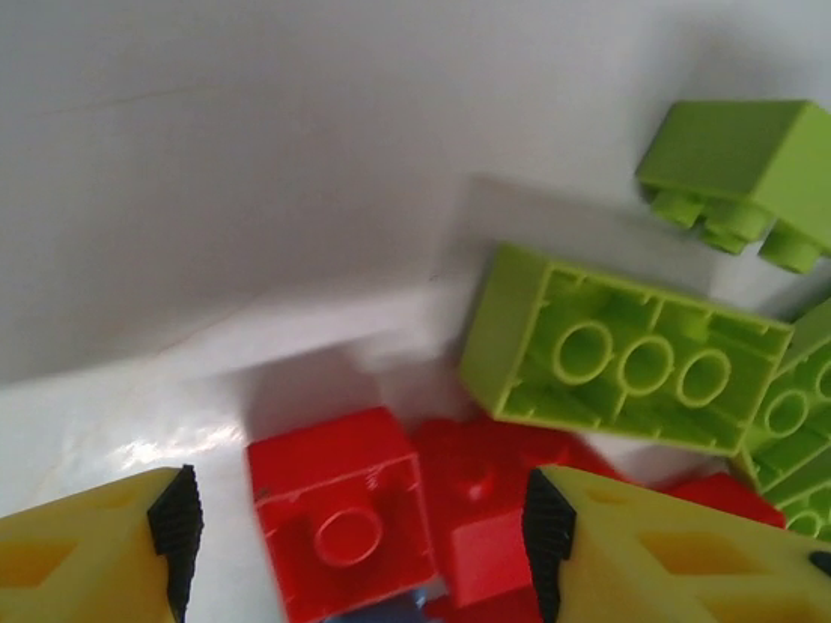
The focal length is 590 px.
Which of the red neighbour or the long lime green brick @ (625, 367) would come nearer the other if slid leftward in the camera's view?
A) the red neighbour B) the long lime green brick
B
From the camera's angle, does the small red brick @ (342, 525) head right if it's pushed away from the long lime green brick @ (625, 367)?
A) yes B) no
B
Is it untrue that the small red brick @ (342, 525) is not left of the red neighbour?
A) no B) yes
B
